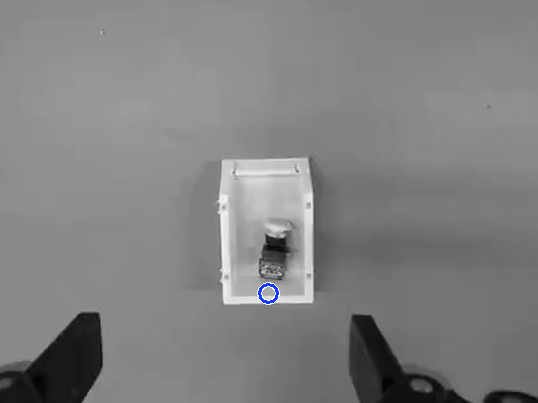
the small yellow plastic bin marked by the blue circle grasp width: 11.8 cm.
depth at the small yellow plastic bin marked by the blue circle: 55.5 cm.
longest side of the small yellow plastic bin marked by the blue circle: 19.3 cm.
